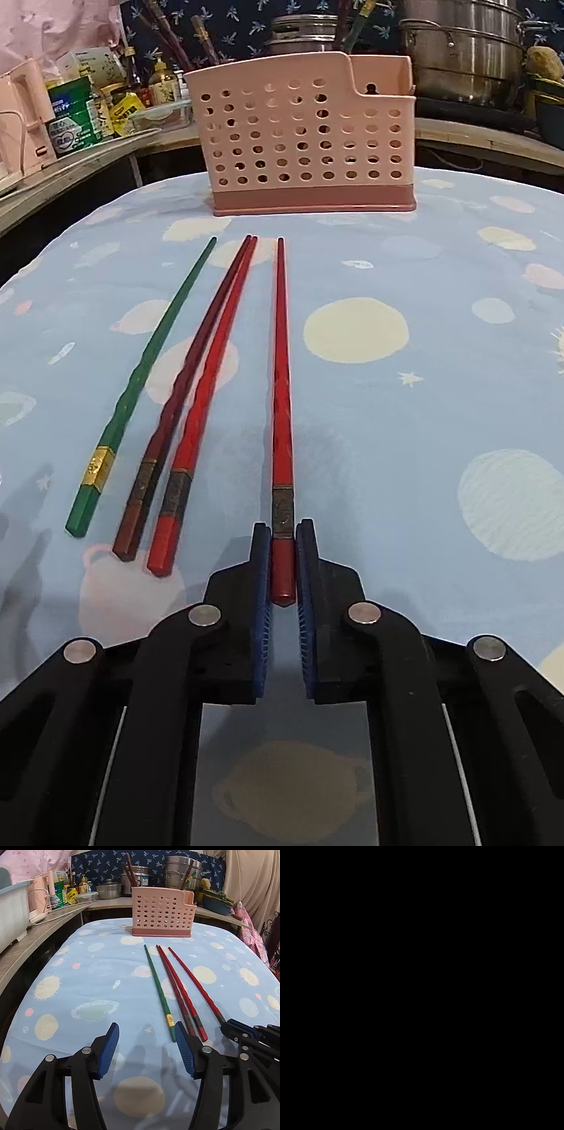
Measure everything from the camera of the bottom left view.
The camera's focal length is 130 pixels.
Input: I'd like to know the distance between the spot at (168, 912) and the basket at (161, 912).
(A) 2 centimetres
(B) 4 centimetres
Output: (A)
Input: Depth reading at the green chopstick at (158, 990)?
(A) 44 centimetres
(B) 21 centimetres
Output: (B)
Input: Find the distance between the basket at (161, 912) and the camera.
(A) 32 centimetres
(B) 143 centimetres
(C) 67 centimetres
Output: (A)
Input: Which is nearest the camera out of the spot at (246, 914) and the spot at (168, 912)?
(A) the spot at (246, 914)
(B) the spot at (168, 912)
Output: (B)
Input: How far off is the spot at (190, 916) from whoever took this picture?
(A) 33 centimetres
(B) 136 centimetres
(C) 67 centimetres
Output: (A)
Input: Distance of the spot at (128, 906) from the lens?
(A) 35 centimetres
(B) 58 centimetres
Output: (B)
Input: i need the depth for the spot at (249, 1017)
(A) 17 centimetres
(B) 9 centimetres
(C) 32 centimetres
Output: (A)
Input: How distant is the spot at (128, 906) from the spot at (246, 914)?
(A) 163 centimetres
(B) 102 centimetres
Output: (B)
